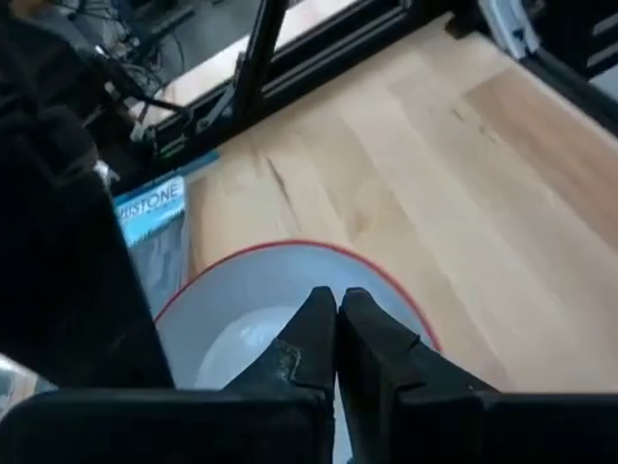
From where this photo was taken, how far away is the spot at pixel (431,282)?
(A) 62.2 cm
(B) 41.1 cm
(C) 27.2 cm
(C)
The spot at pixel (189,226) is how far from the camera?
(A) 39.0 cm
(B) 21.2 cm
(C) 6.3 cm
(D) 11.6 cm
(A)
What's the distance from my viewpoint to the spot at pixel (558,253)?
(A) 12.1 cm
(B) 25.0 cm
(B)
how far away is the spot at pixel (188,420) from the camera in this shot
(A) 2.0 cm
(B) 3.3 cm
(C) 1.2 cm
(B)
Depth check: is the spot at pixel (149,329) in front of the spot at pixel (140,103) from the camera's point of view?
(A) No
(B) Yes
(B)
